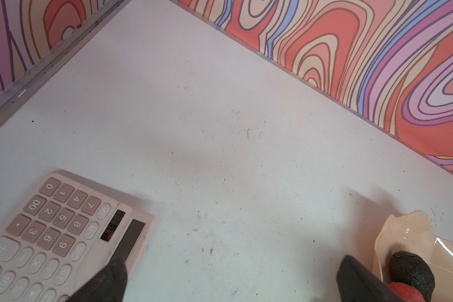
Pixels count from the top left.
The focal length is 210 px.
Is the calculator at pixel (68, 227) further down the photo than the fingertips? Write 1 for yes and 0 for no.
0.
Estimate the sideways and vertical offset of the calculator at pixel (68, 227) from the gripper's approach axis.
Move the gripper 17.8 centimetres to the left and 9.1 centimetres down.
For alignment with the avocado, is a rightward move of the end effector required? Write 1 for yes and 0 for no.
1
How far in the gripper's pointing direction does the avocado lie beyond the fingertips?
That'd be 18.0 centimetres.
